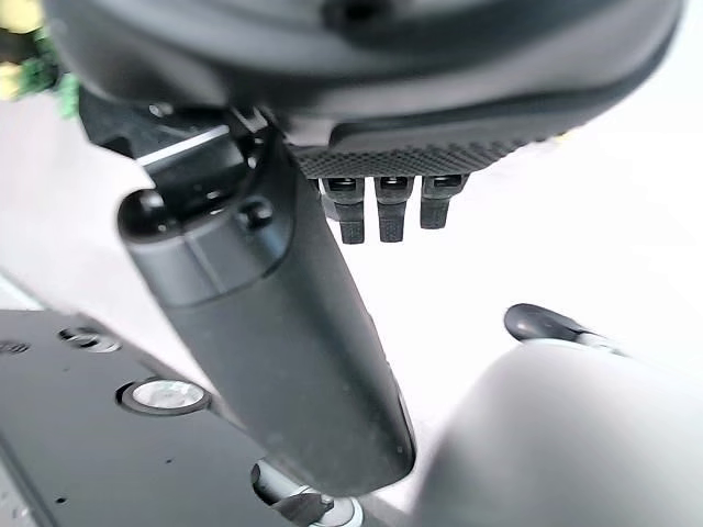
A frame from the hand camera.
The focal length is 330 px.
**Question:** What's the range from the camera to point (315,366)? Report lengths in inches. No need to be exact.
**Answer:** 3 inches.

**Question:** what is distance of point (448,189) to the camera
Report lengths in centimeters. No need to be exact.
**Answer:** 12 centimeters.

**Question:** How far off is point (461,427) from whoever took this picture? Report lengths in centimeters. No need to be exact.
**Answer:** 15 centimeters.

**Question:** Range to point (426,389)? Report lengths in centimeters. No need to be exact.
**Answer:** 60 centimeters.

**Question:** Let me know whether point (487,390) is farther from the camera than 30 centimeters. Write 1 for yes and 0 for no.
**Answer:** 0

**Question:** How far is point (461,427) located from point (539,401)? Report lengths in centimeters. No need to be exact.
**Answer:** 6 centimeters.

